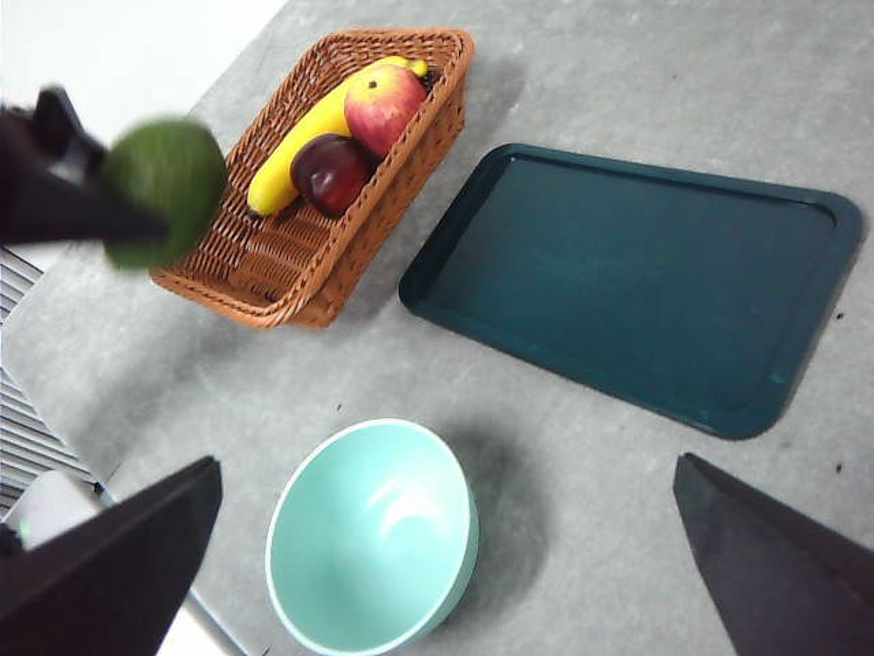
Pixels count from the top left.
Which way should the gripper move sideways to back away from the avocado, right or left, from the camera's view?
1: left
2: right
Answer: 2
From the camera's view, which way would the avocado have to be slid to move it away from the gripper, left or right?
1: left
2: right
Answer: 1
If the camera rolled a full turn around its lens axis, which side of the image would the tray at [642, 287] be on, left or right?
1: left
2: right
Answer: 2
